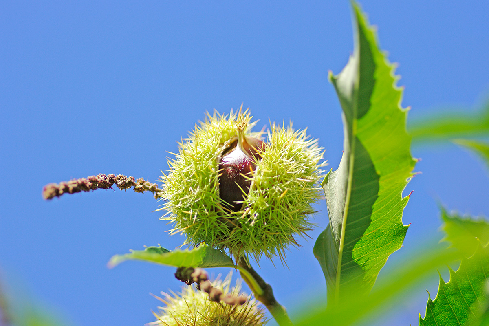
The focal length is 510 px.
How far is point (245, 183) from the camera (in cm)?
20.7
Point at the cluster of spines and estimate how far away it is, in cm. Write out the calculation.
Location: (263, 199)
Opposite edges: (160, 193), (317, 186)
Apparent size = √((317 - 160)² + (193 - 186)²) = 157 px
True size ≈ 6.3 cm
Distance from the camera = focal length × true size / apparent size = 510 × 6.3 / 157 = 20.5 cm
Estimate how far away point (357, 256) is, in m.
0.192
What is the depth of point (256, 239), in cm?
19.9
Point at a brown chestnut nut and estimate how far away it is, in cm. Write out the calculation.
Location: (237, 169)
Opposite edges: (227, 208), (245, 125)
Apparent size = √((245 - 227)² + (208 - 125)²) = 85 px
True size ≈ 3.5 cm
Distance from the camera = focal length × true size / apparent size = 510 × 3.5 / 85 = 21.0 cm
